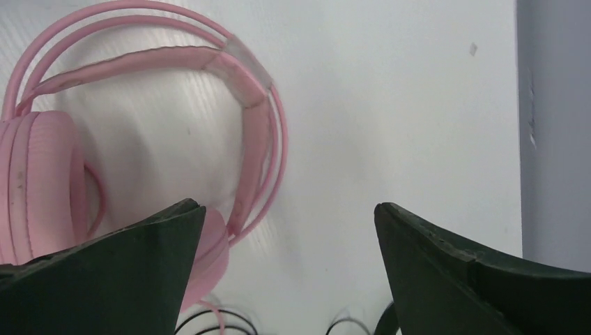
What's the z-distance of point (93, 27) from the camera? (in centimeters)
about 20.9 cm
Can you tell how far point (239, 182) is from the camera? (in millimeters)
about 275 mm
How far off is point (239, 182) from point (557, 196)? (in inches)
about 17.2 in
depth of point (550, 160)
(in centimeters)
about 40.2 cm
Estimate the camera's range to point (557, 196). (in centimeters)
about 41.0 cm
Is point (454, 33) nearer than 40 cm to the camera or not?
yes
